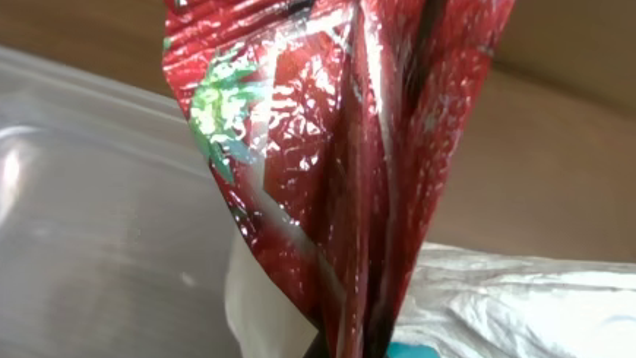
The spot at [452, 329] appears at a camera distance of 273 mm.
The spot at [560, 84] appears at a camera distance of 409 mm.
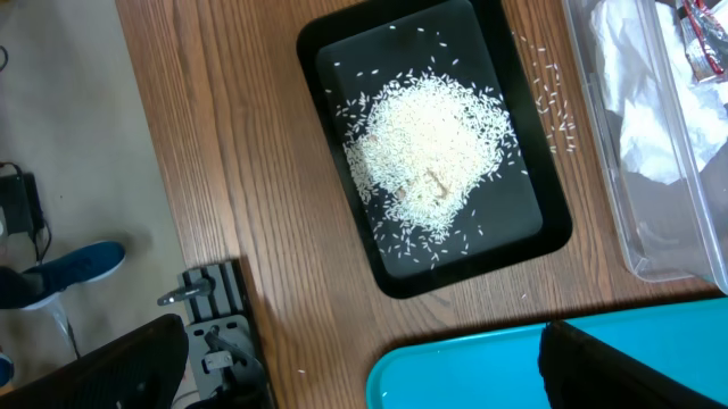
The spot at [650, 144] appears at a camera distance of 329 mm.
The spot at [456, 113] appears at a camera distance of 366 mm.
